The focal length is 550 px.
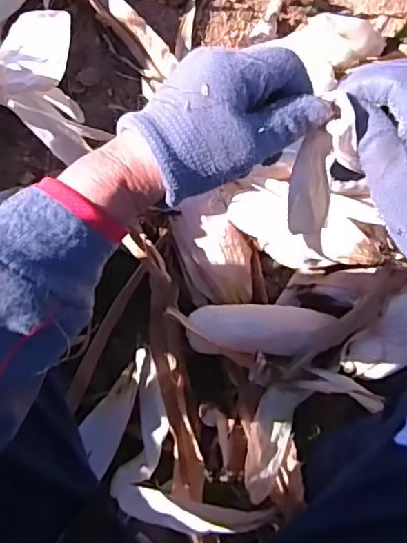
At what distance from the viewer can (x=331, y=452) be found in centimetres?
69.0

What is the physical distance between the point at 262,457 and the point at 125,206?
49.9 cm

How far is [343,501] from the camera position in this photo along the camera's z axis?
40.9cm

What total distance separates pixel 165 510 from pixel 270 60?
55.4 centimetres

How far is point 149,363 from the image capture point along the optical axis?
73.6 centimetres

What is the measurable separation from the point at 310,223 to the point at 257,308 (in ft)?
1.223

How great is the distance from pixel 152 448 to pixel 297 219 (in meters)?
0.432

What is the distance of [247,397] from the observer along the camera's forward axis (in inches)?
28.80

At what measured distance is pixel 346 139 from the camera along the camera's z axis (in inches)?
11.47

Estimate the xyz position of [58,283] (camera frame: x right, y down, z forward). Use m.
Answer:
(-0.071, 0.004, 0.270)

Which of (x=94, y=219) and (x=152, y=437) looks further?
(x=152, y=437)

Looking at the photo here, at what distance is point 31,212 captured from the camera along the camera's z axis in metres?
0.268

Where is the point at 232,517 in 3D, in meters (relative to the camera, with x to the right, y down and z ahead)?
(0.031, 0.264, 0.674)

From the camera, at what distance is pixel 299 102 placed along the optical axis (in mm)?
286

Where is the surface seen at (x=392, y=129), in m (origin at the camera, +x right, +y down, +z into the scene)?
(0.101, -0.076, 0.284)

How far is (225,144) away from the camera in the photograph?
0.270 metres

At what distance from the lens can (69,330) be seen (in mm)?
278

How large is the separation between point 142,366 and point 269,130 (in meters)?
0.514

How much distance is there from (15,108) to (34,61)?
94 mm

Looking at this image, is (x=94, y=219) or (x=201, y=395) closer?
(x=94, y=219)
